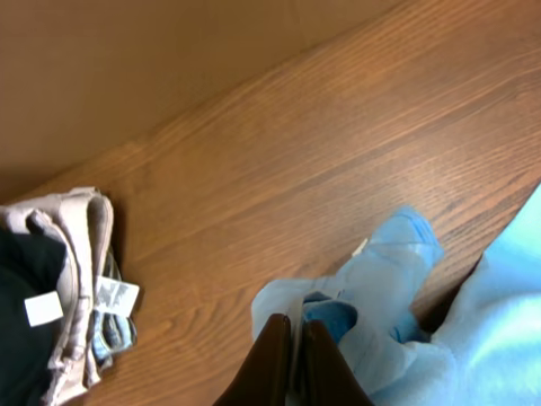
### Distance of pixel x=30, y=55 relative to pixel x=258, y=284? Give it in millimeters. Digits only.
317

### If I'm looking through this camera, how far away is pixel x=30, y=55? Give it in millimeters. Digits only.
337

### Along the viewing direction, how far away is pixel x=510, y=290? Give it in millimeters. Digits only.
342

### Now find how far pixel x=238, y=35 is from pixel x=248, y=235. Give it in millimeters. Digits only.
229

